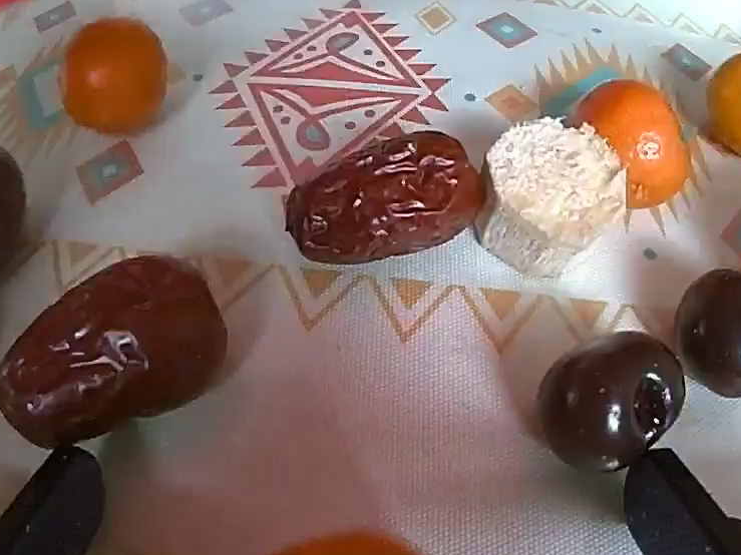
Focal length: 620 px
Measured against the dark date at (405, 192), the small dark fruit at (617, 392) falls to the right in the image.
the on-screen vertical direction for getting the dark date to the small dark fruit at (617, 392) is down
